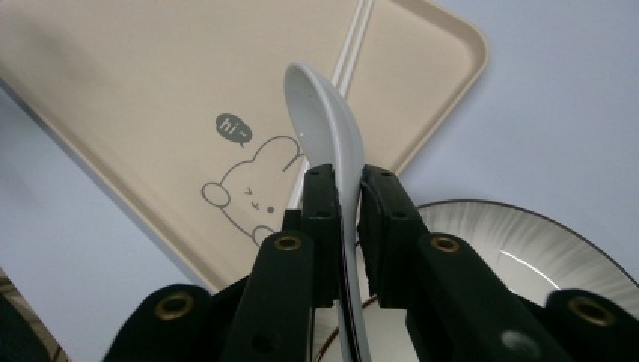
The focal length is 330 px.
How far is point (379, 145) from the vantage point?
23.0cm

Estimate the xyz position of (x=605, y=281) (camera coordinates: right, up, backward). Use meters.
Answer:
(0.150, -0.053, -0.171)

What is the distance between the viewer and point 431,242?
72 millimetres

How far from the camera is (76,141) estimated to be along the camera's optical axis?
0.237 meters

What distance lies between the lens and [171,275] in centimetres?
20.5

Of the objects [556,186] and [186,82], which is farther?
[186,82]

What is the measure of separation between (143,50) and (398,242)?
277 mm

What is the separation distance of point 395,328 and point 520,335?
0.492ft

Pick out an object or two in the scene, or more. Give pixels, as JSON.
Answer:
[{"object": "white soup spoon", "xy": [324, 122]}]

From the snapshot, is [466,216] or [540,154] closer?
[466,216]

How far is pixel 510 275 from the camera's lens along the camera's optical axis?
0.191 meters

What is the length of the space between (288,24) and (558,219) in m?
0.245

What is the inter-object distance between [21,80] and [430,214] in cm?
32.3

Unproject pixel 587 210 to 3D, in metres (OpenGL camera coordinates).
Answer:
(0.175, -0.019, -0.213)

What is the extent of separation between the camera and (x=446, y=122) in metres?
0.237

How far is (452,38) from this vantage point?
0.857ft

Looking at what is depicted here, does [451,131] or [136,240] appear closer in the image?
[136,240]

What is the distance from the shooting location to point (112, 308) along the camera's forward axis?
0.199 metres
